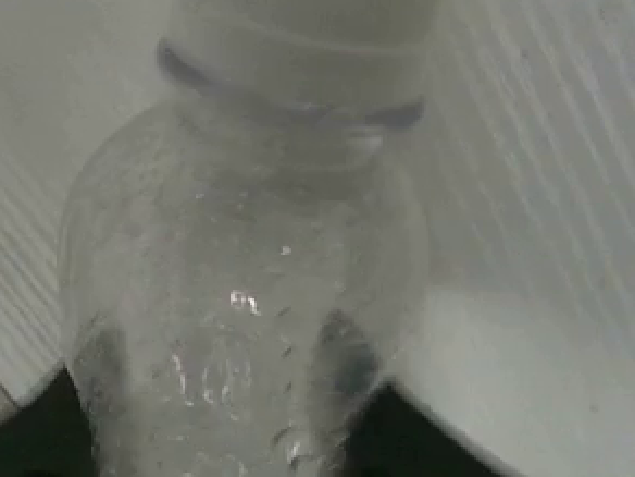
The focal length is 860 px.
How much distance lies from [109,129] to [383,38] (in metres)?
0.05

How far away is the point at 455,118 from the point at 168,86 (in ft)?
0.15

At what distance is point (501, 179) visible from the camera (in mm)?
137

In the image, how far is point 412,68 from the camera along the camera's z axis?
0.424ft

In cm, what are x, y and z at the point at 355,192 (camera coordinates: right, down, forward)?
(0.6, -0.7, 13.7)

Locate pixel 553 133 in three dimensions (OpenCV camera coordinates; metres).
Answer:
(0.035, -0.016, 0.132)

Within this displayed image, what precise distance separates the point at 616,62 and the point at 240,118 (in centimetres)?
5.6

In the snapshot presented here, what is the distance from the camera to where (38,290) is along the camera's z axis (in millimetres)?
172

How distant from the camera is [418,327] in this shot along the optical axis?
0.15 metres

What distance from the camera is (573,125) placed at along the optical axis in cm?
13.1

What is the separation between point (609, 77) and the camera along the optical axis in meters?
0.13

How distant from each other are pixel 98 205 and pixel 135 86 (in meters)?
0.02

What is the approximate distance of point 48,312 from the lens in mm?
174

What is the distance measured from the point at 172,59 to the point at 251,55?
1.7 centimetres

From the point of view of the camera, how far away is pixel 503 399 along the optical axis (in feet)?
0.52

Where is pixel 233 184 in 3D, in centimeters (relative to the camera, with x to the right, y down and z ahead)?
(-1.3, -0.8, 13.3)

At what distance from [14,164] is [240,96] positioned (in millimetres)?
53

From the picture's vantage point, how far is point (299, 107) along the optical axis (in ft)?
0.43
